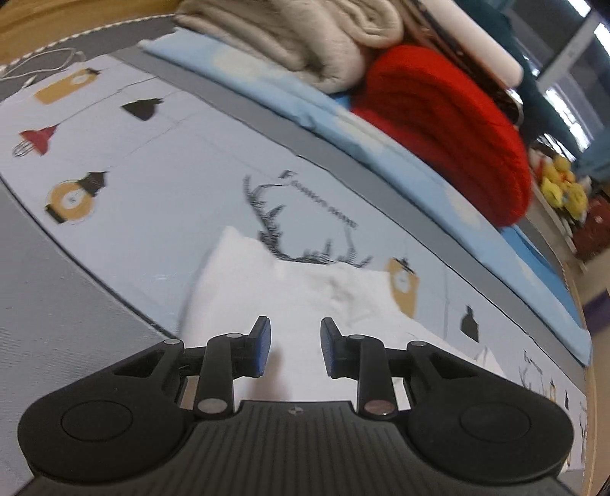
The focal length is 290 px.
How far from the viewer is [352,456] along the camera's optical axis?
4.5 cm

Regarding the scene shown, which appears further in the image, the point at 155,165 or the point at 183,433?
the point at 155,165

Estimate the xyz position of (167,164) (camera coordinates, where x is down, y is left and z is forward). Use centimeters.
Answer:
(-10.9, 15.7, 30.2)

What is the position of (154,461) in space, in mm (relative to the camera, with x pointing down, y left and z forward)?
(40, 28, 39)

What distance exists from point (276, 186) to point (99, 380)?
331mm

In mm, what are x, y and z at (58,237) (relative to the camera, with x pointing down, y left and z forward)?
(-18, 231, 199)

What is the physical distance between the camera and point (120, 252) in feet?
0.745

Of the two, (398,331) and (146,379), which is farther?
(398,331)

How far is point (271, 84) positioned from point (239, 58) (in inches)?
4.48

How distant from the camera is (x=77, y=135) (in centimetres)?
25.8

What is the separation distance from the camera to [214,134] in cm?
36.7

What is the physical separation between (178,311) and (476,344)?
0.446 meters

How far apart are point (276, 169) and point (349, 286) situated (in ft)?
0.622

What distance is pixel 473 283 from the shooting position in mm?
479

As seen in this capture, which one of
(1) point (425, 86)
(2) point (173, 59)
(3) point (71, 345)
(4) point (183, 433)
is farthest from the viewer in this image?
(1) point (425, 86)

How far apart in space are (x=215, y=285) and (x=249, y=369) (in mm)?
165

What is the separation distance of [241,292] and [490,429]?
0.239m

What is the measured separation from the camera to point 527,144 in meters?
0.639

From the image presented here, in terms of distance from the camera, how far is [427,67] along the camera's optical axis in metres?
0.475

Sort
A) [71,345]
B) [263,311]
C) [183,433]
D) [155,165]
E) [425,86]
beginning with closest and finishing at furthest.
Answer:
[183,433]
[71,345]
[263,311]
[155,165]
[425,86]

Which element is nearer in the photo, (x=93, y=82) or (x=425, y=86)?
(x=93, y=82)

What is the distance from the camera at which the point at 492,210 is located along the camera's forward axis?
2.112 feet

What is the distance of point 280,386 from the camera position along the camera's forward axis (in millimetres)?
231
